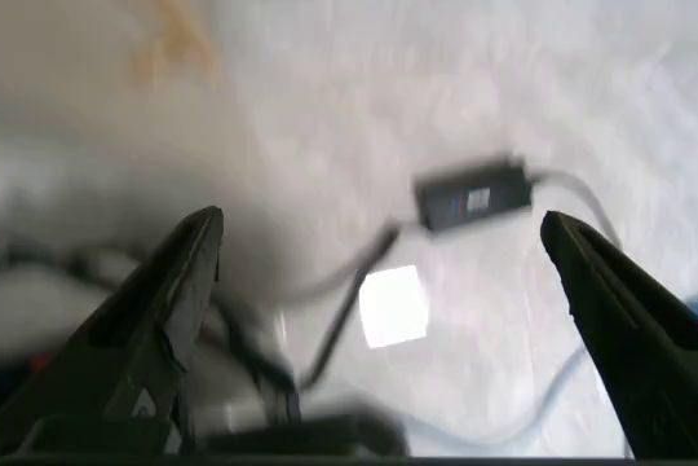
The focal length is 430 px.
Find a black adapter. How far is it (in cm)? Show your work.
Position in the image: (477, 193)
Edges: (467, 169), (480, 219)
Size in the image = sqrt((480 - 467)^2 + (219 - 169)^2) = 52 px
Physical size: about 9.8 cm
Depth = focal length * physical size / size in the image = 430 * 9.8 / 52 = 81.0 cm
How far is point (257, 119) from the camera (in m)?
0.756
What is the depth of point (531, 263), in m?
0.814
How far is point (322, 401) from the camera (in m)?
0.824
